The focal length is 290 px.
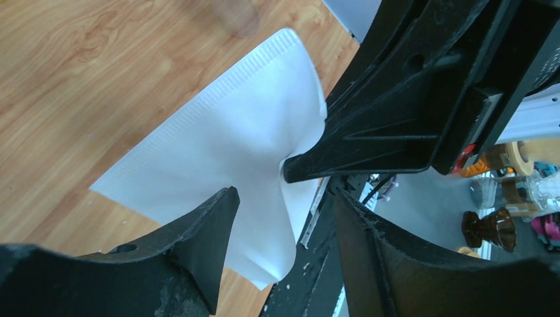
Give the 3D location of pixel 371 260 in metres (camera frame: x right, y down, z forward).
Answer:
(0.026, 0.030, 0.084)

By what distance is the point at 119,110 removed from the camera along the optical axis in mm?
334

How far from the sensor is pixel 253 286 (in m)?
0.386

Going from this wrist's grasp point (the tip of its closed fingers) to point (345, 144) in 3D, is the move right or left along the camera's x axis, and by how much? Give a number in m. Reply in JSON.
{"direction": "right", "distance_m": 0.032}

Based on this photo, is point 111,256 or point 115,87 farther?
point 115,87

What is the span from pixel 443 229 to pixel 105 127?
27.75 inches

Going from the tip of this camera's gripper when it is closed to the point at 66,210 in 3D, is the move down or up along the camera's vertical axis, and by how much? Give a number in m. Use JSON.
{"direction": "down", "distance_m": 0.033}

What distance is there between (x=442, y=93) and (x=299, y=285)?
365 mm

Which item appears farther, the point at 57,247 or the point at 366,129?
the point at 57,247

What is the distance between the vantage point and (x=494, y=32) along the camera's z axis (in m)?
0.108

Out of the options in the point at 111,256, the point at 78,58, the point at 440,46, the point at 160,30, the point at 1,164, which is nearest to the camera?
the point at 111,256

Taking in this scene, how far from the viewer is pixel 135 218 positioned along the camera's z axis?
32.3cm

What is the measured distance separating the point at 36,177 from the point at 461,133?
364 millimetres

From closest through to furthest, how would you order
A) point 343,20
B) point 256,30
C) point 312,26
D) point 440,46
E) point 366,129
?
point 440,46 → point 366,129 → point 256,30 → point 312,26 → point 343,20

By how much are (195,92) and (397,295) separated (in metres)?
0.380

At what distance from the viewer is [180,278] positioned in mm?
74

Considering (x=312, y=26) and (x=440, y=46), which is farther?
(x=312, y=26)

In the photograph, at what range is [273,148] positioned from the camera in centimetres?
13.7

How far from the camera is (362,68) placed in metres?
0.135

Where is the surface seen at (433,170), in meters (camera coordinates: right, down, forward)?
(0.364, 0.022, 0.697)

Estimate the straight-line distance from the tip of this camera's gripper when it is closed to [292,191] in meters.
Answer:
0.008

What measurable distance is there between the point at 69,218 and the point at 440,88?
1.136 feet

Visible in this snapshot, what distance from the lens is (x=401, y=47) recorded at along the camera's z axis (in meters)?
0.121

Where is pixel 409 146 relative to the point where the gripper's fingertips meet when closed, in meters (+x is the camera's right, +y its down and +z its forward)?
(0.070, -0.025, 0.008)

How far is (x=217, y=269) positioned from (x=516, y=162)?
0.775m

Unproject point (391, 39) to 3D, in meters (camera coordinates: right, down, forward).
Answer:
(0.048, -0.054, 0.127)

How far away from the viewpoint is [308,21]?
54.7 cm
